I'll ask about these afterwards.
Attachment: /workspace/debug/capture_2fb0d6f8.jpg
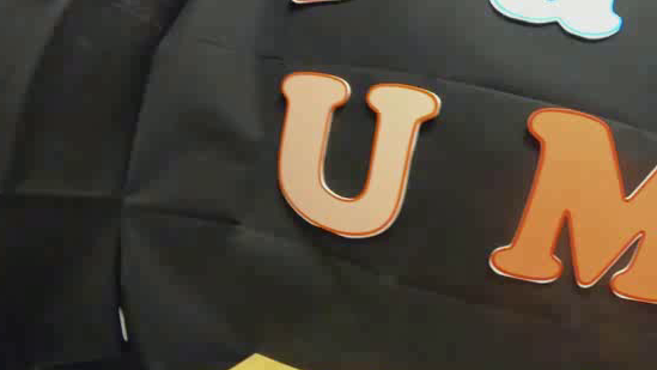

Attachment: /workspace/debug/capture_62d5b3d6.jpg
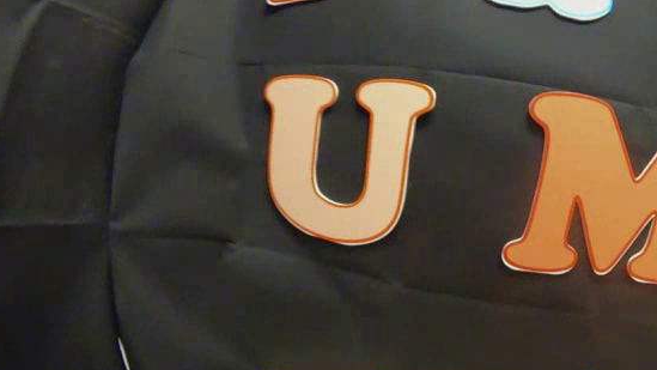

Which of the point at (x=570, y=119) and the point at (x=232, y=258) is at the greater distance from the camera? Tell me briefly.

the point at (x=232, y=258)

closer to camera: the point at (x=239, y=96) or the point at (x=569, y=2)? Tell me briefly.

The point at (x=569, y=2) is nearer.

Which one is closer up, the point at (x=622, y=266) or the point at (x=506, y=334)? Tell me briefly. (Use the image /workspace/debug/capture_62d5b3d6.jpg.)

That would be the point at (x=622, y=266).

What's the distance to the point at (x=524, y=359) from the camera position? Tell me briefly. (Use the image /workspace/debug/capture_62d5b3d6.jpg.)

57.2 cm, roughly.

